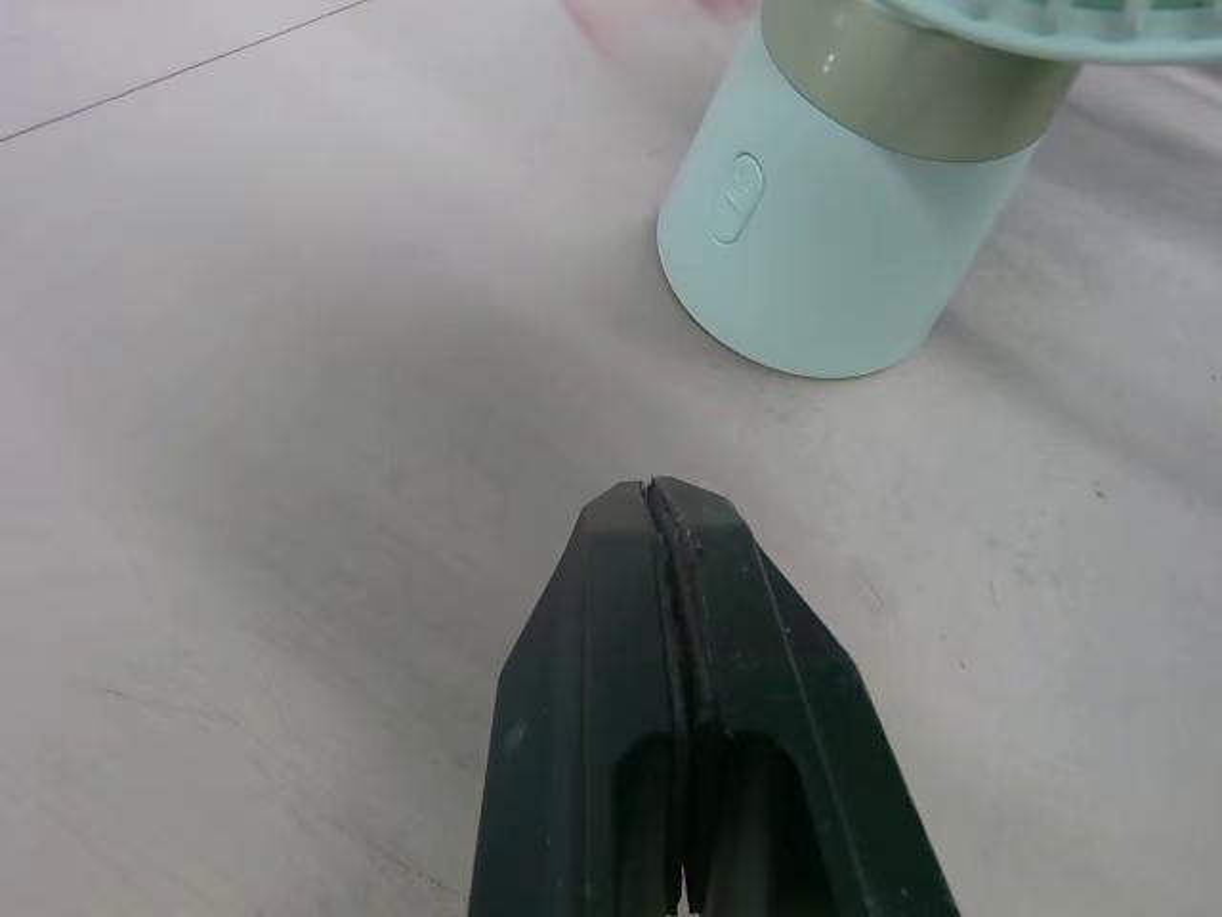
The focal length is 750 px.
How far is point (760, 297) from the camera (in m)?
0.178
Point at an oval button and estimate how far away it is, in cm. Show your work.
Location: (739, 191)
Edge pixels: (716, 238), (757, 162)
Size in pixels = √((757 − 716)² + (238 − 162)²) = 86 px
Actual size ≈ 2.0 cm
Depth = focal length × actual size / size in pixels = 750 × 2.0 / 86 = 17.4 cm
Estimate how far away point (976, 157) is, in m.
0.148
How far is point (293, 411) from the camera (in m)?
0.163
